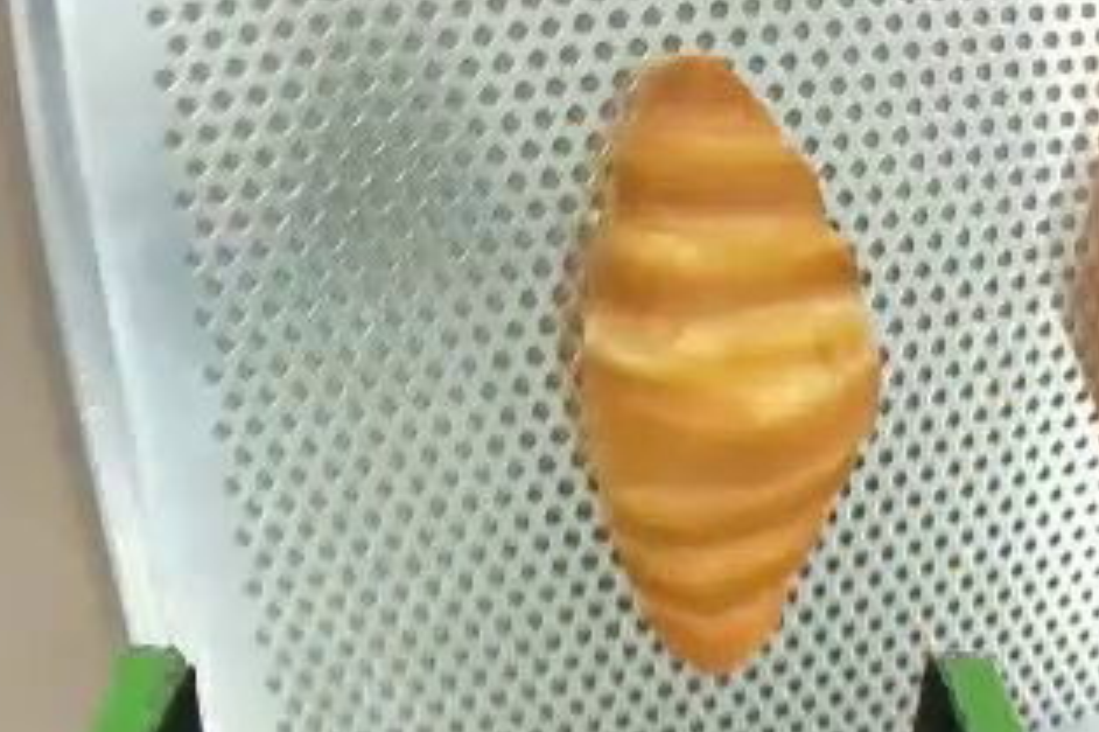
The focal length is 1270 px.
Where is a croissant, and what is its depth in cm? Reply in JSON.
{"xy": [733, 366], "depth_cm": 26.5}
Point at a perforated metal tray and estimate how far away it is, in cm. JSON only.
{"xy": [334, 15], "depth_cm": 27.8}
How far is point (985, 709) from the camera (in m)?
0.12
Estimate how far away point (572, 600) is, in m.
0.32
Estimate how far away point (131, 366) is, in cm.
28.9
